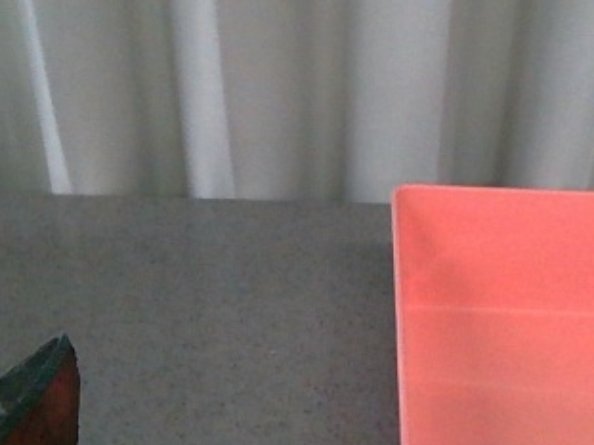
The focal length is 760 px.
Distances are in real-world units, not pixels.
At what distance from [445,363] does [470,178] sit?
0.831ft

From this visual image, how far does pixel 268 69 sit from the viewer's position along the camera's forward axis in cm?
68.5

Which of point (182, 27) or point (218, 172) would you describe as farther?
point (218, 172)

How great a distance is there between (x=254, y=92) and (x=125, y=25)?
0.134 metres

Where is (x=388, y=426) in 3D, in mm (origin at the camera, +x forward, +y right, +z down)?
(489, 59, 130)

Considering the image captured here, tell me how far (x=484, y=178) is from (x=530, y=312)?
188mm

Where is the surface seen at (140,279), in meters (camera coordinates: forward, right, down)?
(0.636, -0.129, 0.047)

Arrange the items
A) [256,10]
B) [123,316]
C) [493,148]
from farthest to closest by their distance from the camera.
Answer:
[493,148], [256,10], [123,316]

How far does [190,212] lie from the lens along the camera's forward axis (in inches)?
28.73

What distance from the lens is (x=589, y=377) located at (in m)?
0.524

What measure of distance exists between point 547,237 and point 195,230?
0.314 m

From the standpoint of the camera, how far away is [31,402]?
88 mm

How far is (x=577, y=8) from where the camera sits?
24.25 inches

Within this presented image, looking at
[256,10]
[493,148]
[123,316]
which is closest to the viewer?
[123,316]

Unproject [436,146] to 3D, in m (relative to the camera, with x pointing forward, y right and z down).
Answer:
(0.701, 0.129, -0.071)

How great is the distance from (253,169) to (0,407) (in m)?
0.656

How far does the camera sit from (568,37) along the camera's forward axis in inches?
24.88

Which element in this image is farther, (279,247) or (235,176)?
(235,176)

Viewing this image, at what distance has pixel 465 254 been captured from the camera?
0.577 m

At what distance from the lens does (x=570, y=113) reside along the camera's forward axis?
0.661 m

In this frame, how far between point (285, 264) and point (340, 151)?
5.89 inches

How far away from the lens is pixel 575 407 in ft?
1.635

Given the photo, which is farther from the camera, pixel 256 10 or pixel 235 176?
pixel 235 176
